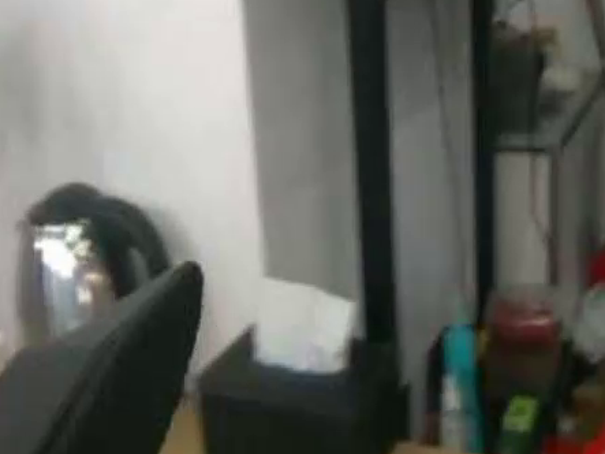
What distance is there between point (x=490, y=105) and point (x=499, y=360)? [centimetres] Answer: 38.4
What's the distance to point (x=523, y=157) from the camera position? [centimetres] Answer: 168.4
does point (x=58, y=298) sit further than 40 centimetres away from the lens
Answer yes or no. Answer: Yes.
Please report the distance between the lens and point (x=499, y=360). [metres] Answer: 1.213
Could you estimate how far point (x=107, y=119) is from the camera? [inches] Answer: 36.5
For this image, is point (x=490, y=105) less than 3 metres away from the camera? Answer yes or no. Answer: Yes.
